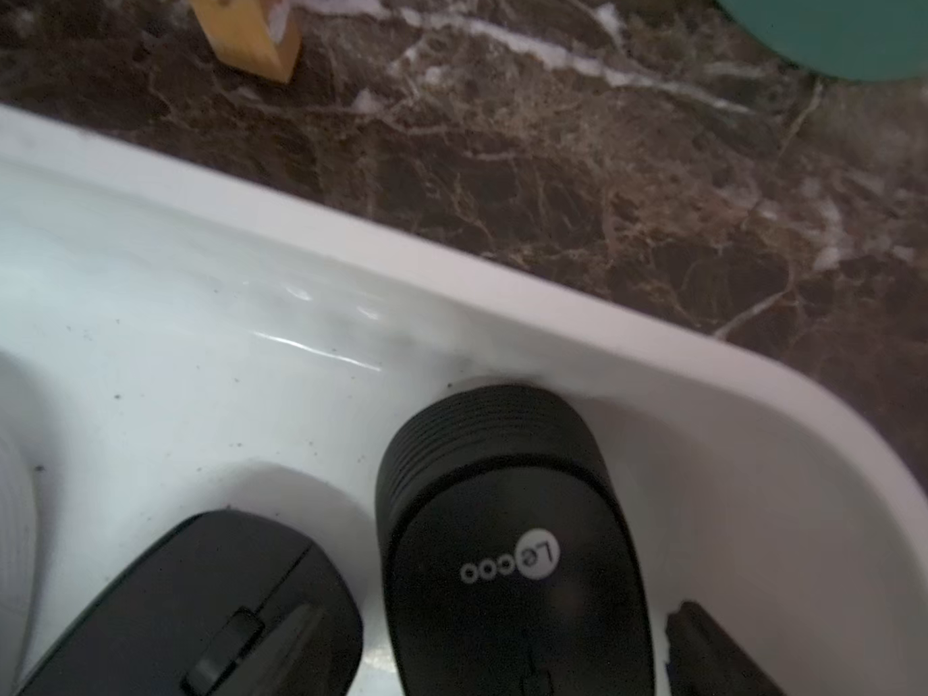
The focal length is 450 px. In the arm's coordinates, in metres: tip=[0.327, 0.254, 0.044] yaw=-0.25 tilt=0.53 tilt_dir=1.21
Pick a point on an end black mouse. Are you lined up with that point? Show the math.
End black mouse: pixel (514, 564)
Spot straight below the gripper: (494, 633)
Error right in the picture ≈ 0.004 m
Error up in the picture ≈ 0.014 m
Picture right, in the arm's axes = (cos(yaw), sin(yaw)) = (cos(-0.25), sin(-0.25)) = (0.969, -0.247)
Picture up, in the arm's axes = (-sin(yaw), cos(yaw)) = (0.247, 0.969)
Move = error right × picture right + error up × picture up = 0.004 × (0.969, -0.247) + 0.014 × (0.247, 0.969) = (0.007, 0.013) m
Goal = tip + move = (0.327, 0.254) + (0.007, 0.013) = (0.334, 0.267) m
Length of the move = √(0.007² + 0.013²) = 0.015 m
Lined up (within 0.02 m)? 0.015 < 0.02, so yes
